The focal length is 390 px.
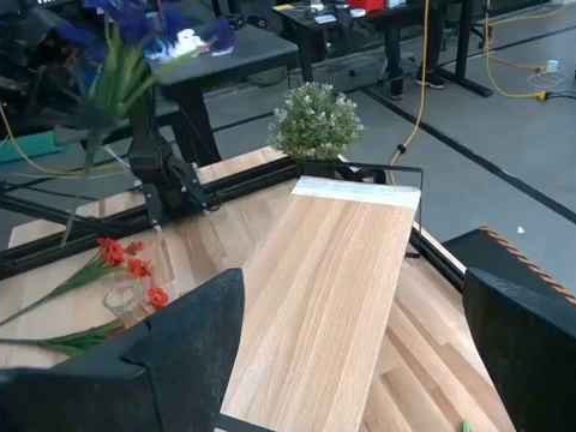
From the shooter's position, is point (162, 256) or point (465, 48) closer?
point (162, 256)

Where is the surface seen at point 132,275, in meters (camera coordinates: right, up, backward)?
(-0.282, -0.109, -0.735)

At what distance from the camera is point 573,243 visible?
5.488ft

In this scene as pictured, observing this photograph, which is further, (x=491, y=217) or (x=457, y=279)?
(x=491, y=217)

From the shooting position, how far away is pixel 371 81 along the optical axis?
3.443 m

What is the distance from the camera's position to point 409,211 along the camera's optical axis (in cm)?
52.8

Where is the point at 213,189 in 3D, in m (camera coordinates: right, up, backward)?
(-0.167, 0.061, -0.894)

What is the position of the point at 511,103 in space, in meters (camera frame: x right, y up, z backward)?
(1.685, 0.847, -2.767)

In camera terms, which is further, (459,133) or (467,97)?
(467,97)

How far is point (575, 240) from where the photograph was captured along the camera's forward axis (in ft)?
5.518

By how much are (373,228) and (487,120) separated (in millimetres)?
2588

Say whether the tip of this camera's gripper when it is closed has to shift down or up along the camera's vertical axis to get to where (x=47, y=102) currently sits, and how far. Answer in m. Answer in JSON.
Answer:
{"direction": "up", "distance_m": 0.137}

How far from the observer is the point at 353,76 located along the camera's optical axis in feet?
11.432

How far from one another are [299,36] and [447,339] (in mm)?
2461

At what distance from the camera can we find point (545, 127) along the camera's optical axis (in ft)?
8.010

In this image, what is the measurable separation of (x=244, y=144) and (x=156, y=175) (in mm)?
2063

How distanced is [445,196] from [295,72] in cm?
203.1

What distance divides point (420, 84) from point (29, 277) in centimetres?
318.3

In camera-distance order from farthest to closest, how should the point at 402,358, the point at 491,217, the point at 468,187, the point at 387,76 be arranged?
the point at 387,76 > the point at 468,187 > the point at 491,217 > the point at 402,358

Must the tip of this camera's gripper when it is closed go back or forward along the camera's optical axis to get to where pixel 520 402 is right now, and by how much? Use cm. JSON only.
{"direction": "back", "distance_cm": 3.1}

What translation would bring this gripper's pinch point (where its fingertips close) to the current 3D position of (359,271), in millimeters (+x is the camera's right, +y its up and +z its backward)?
(66, -48, -352)

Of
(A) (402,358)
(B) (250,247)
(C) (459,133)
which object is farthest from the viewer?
(C) (459,133)

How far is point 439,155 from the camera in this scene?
238.7cm

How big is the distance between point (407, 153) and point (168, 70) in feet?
5.538

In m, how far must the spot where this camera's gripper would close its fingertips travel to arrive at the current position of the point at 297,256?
0.392

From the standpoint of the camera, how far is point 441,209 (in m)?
2.003

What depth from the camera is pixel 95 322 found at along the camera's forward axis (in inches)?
26.39
